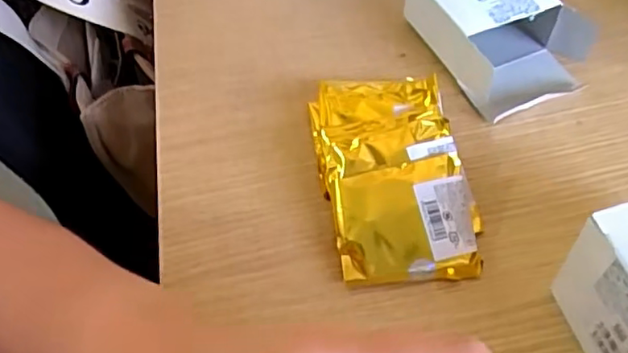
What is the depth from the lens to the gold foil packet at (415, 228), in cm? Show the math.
Edge pixels: (334, 219), (478, 219)
True span across the line of sight ≈ 7.9 cm
Span in the image = 478 − 334 = 144 px
Focal length ≈ 590 px
Distance from the camera = focal length × true span / span in the image = 590 × 7.9 / 144 = 32.4 cm
